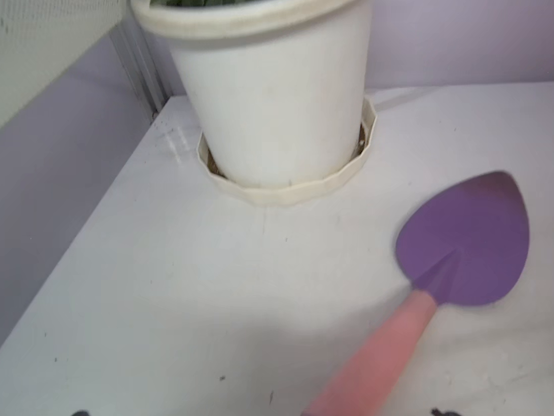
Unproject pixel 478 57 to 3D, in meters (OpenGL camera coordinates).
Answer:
(0.201, 0.139, -0.357)

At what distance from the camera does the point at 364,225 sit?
0.832ft

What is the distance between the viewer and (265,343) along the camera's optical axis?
20.4cm

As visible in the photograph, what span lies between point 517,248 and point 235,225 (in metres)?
0.194

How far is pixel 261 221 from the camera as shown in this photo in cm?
27.2

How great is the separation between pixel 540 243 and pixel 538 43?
0.216m

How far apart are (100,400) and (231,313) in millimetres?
92

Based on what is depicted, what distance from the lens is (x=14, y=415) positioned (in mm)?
198

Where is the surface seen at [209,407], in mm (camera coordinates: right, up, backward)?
(-39, -107, -184)

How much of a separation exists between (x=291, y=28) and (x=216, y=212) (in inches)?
5.88

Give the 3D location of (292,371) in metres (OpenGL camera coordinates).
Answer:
(0.009, -0.089, -0.190)

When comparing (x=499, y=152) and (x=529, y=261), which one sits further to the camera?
(x=499, y=152)

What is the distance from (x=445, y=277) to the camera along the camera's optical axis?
0.210 m

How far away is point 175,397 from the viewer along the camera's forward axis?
19.0 centimetres

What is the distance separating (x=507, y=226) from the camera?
0.223m

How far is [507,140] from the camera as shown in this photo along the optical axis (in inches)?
11.39

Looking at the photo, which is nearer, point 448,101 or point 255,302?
point 255,302

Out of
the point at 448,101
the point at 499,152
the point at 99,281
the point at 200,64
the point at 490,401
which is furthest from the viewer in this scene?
the point at 448,101

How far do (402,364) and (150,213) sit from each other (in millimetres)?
231

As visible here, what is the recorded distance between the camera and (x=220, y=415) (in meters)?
0.180

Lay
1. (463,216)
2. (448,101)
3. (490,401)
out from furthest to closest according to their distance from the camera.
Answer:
(448,101)
(463,216)
(490,401)

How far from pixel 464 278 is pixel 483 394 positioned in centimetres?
6.3

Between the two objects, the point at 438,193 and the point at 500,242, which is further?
the point at 438,193
